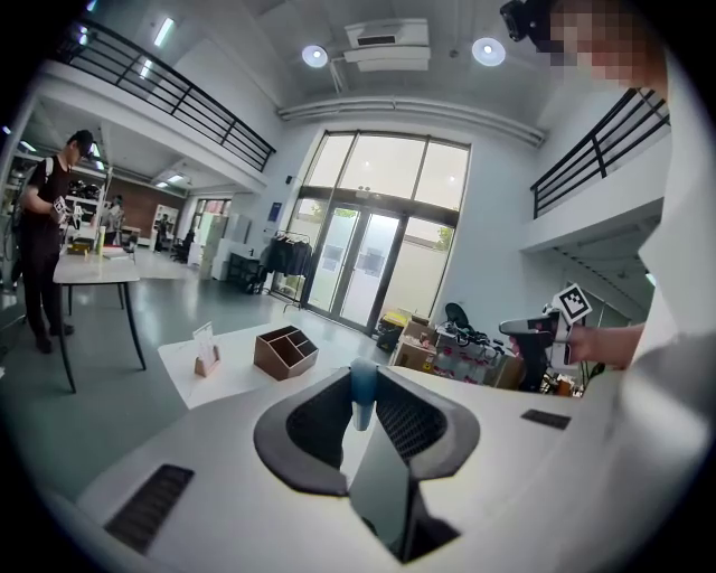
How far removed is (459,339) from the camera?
194.6cm

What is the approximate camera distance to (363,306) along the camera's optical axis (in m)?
3.259

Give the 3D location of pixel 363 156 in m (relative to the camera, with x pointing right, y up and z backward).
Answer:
(0.063, 2.918, -3.281)

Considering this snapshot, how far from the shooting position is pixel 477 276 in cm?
243.6

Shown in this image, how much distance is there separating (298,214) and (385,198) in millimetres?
2051

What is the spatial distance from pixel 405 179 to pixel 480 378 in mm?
3689

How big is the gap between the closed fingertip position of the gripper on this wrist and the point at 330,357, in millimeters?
716

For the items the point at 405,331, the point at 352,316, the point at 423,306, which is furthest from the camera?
the point at 352,316

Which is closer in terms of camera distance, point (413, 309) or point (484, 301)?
point (484, 301)

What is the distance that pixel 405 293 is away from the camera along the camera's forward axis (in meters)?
3.062

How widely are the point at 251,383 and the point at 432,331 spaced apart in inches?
93.54

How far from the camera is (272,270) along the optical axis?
3181 millimetres

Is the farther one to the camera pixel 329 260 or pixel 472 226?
pixel 329 260

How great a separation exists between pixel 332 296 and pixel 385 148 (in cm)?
346.5

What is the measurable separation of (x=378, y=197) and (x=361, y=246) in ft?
3.459

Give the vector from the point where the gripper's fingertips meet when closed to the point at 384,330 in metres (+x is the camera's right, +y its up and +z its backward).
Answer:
(0.396, -0.713, -2.662)

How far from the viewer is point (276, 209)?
3.471 metres

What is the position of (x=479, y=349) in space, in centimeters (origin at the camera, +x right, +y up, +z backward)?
(173.8, -94.4, -208.8)

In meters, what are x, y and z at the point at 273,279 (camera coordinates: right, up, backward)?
(-2.055, 0.141, -3.757)

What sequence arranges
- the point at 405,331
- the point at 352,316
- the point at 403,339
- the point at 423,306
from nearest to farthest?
the point at 403,339, the point at 405,331, the point at 423,306, the point at 352,316

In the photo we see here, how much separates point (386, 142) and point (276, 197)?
111.11 inches

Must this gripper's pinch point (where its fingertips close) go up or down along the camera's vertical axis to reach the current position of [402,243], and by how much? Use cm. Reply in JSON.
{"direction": "up", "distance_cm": 84.3}

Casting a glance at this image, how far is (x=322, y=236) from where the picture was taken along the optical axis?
345.4 centimetres

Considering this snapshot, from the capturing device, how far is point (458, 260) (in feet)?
8.298

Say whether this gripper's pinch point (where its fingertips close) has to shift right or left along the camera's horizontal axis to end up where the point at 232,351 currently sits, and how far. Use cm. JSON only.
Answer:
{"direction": "left", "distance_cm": 49.7}

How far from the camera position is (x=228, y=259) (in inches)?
133.56

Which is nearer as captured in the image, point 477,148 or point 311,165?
point 477,148
